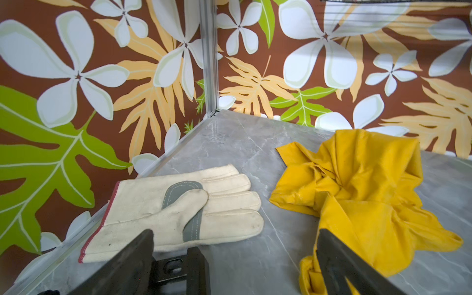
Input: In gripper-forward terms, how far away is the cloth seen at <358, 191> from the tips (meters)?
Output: 0.114 m.
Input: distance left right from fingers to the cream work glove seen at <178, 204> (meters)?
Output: 0.086 m to the left.
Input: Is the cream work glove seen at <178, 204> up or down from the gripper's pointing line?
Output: Down.
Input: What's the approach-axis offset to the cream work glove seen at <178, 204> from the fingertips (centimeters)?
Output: 13.4 cm.
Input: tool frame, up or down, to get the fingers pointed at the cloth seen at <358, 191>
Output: Down.
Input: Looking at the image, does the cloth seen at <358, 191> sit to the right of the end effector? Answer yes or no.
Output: Yes.
